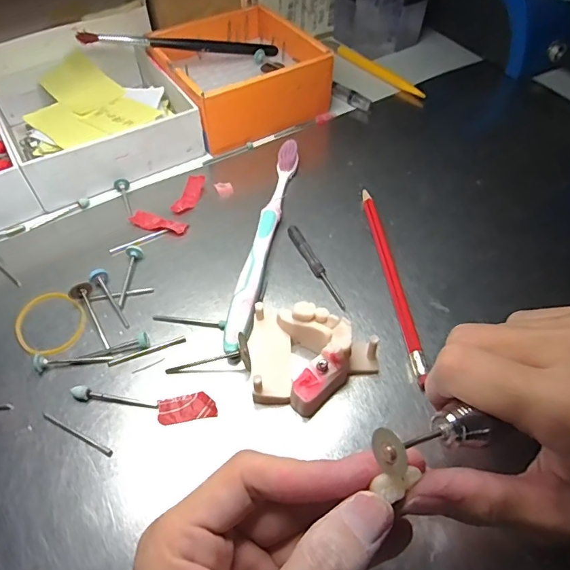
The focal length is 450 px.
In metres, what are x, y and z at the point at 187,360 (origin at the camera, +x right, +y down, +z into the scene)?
(-0.055, 0.042, 0.246)

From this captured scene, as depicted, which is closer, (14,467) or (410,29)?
(14,467)

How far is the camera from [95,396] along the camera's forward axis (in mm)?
231

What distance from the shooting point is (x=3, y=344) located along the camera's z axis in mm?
253

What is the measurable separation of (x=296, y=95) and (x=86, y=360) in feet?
0.854

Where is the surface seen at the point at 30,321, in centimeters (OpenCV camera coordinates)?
(-15.2, 2.2, 26.2)

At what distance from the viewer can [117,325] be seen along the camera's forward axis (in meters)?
0.259

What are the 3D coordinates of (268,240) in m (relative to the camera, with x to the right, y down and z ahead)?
(-0.011, -0.028, 0.286)

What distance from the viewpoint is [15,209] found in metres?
0.311

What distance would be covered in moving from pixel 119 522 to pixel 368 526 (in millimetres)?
121

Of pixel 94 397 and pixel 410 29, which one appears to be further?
pixel 410 29

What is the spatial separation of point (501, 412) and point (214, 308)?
16.8cm

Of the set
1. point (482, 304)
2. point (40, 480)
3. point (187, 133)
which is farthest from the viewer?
point (187, 133)

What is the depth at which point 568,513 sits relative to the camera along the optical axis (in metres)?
0.149

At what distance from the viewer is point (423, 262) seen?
0.948 feet

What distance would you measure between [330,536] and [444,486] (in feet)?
0.136

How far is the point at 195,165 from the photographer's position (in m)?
0.363

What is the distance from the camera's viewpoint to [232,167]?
359 mm

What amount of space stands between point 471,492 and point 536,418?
3.2 cm

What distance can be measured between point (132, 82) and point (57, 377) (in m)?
0.292

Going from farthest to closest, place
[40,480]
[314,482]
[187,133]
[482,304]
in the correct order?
[187,133]
[482,304]
[40,480]
[314,482]

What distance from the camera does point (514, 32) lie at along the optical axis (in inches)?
16.23

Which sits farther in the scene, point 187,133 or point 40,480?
point 187,133
